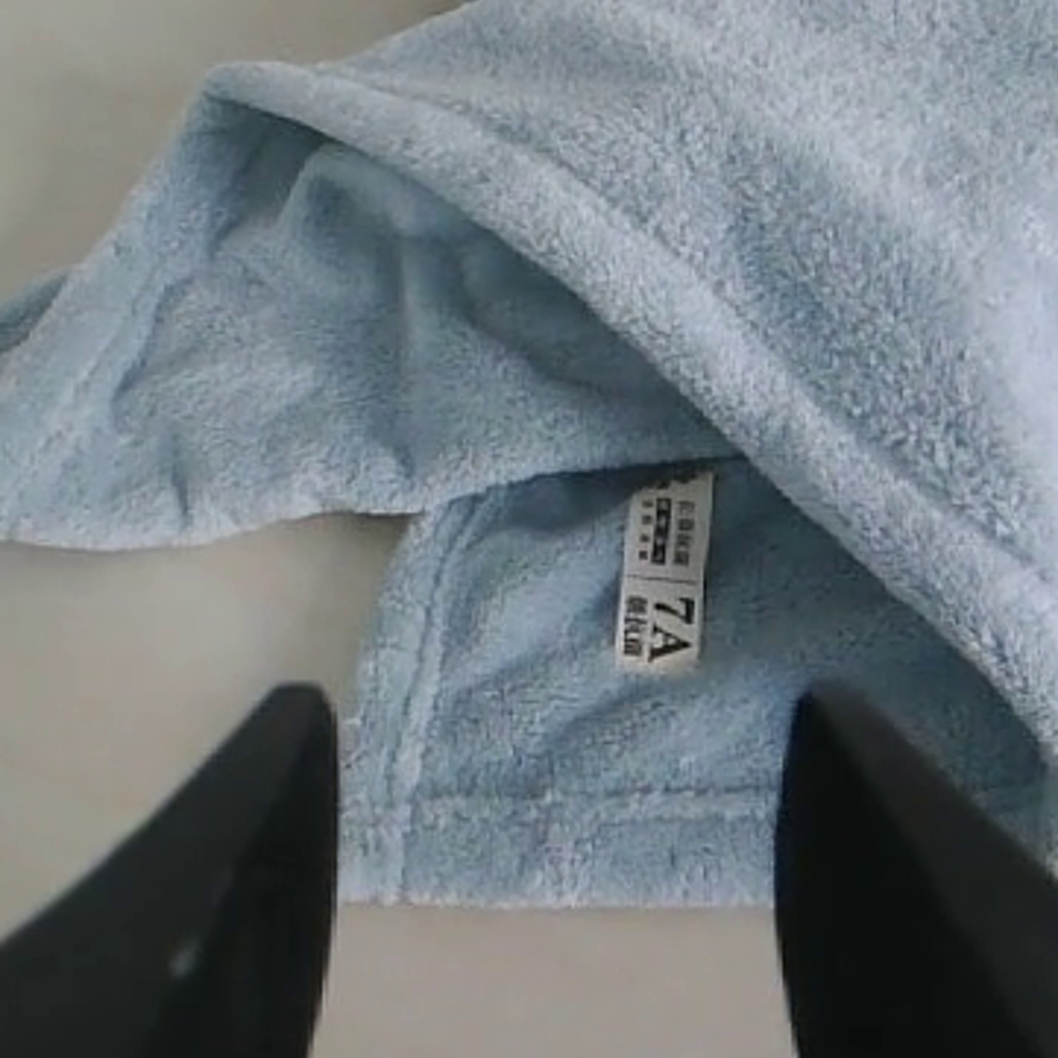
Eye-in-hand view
Could you work out how the towel at x=763, y=279 must move to reach the label at x=672, y=514, in terms of the camera's left/right, up/down and forward/back?
[a] left 2.0 centimeters, down 5.7 centimeters, forward 2.3 centimeters
[b] left 2.0 centimeters, up 5.7 centimeters, forward 2.3 centimeters
[a]
Compared with 4 centimeters, is the label narrower?
[a] Yes
[b] No
[a]
